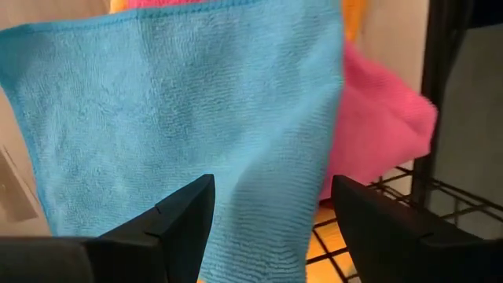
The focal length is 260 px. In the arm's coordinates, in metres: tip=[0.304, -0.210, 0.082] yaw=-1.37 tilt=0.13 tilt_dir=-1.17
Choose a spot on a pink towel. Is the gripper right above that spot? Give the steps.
Pink towel: pixel (377, 125)
Going straight down, the gripper lands at: (275, 185)
Error right in the picture ≈ 0.072 m
Error up in the picture ≈ 0.014 m
Picture right, in the arm's axes = (cos(yaw), sin(yaw)) = (cos(-1.37), sin(-1.37)) = (0.199, -0.980)
Picture up, in the arm's axes = (-sin(yaw), cos(yaw)) = (0.980, 0.199)
Move = error right × picture right + error up × picture up = 0.072 × (0.199, -0.980) + 0.014 × (0.980, 0.199) = (0.028, -0.068) m
Goal = tip + move = (0.304, -0.210) + (0.028, -0.068) = (0.332, -0.278) m
Length of the move = √(0.028² + (-0.068)²) = 0.074 m
Lined up (within 0.02 m)? 0.074 ≥ 0.02, so no
